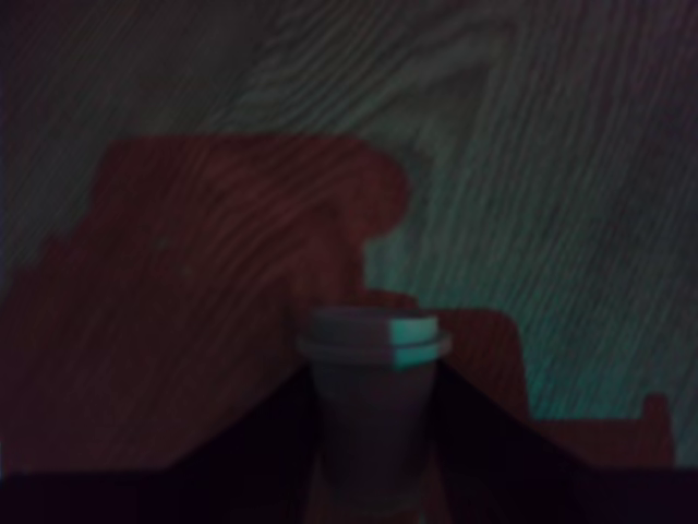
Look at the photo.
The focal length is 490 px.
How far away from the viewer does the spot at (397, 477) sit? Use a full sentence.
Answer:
Relative to the camera, the spot at (397, 477) sits at a depth of 107 mm.
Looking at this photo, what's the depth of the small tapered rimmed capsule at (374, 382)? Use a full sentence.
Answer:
Seen from the camera, the small tapered rimmed capsule at (374, 382) lies at a depth of 102 mm.
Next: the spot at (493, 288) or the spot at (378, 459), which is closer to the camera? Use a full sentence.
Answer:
Depth-wise, of the spot at (493, 288) and the spot at (378, 459), the nearer is the spot at (378, 459).
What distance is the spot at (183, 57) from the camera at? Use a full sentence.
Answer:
In camera coordinates, the spot at (183, 57) has a depth of 148 mm.
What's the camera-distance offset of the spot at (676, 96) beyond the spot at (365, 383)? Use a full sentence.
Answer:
With the spot at (365, 383) set to zero depth, the spot at (676, 96) sits at 33 mm.
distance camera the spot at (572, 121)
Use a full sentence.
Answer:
The spot at (572, 121) sits 136 mm from the camera.
